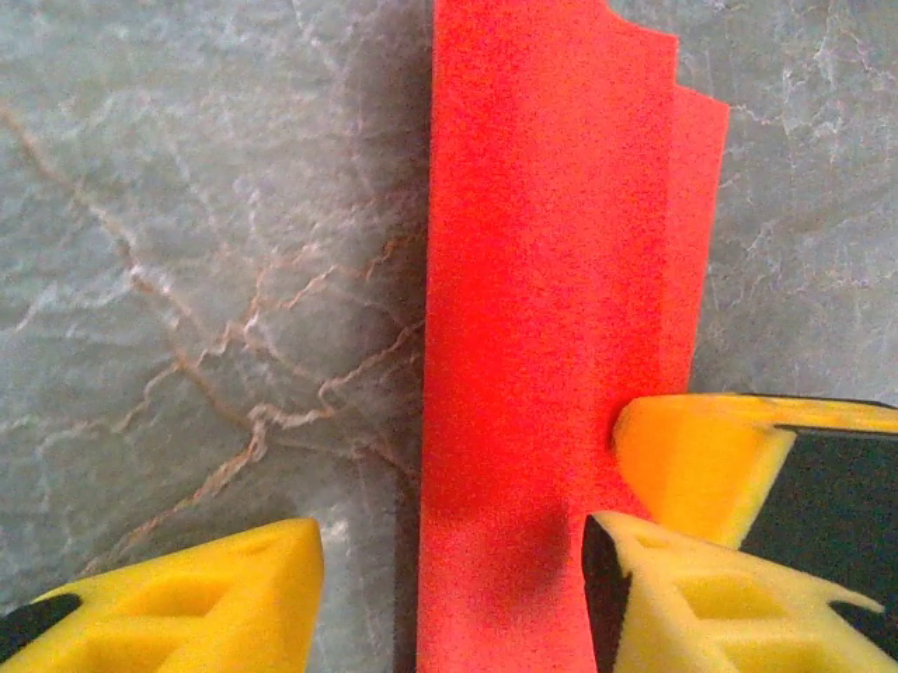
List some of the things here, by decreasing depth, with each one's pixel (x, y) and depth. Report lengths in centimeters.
1. red folded cloth: [574, 182], 11.3 cm
2. yellow and black object: [800, 484], 10.3 cm

